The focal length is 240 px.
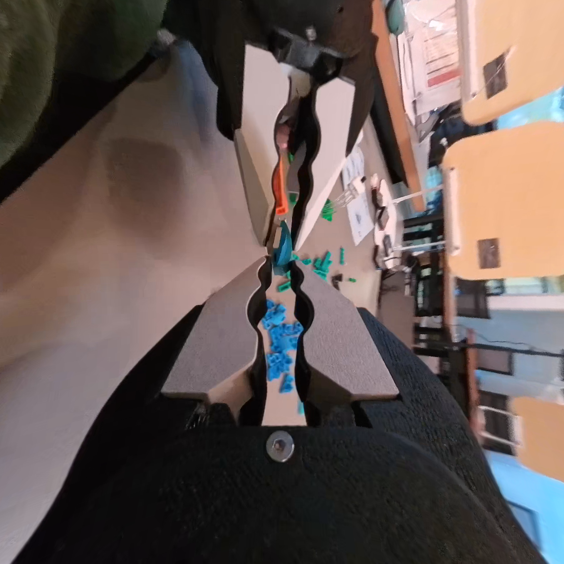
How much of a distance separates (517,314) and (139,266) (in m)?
4.41

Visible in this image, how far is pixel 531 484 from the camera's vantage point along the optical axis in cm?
246.2

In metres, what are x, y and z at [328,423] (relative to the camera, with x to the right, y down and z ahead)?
(0.011, 0.034, 0.057)

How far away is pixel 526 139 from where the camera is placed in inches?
20.77

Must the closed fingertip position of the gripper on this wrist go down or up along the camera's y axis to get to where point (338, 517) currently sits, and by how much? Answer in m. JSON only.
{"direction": "down", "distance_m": 0.054}

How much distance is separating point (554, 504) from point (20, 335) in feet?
13.71

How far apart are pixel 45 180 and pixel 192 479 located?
17.9cm

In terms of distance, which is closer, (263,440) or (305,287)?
(263,440)

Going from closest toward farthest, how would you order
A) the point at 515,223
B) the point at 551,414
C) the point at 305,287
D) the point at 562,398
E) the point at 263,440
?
the point at 263,440, the point at 305,287, the point at 515,223, the point at 551,414, the point at 562,398

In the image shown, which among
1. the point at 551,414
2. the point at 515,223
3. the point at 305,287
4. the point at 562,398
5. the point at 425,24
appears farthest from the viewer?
the point at 562,398

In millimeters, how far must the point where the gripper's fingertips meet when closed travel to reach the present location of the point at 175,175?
125

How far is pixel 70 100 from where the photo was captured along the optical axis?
14.5 centimetres

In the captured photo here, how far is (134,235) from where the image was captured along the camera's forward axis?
17.2 cm

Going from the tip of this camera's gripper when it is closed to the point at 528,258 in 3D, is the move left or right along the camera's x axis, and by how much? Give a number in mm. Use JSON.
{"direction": "right", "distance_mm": 552}

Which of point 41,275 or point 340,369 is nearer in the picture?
point 340,369

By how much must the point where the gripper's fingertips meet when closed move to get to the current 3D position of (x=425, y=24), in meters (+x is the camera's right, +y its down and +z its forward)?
(0.393, -0.692, 0.494)

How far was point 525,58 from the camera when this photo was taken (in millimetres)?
508

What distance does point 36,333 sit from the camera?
0.13 m

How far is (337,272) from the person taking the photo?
1.411 feet

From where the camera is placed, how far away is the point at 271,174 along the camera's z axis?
0.441ft

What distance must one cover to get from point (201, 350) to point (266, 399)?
0.739 ft

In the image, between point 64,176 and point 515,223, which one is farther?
point 515,223

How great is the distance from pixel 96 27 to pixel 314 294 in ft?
0.51

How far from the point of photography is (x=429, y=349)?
188.8cm

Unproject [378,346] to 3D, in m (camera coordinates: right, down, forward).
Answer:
(0.032, 0.021, 0.078)

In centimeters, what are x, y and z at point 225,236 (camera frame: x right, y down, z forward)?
(-5.6, -4.5, 23.7)

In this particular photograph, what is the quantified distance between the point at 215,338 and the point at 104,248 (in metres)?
0.13
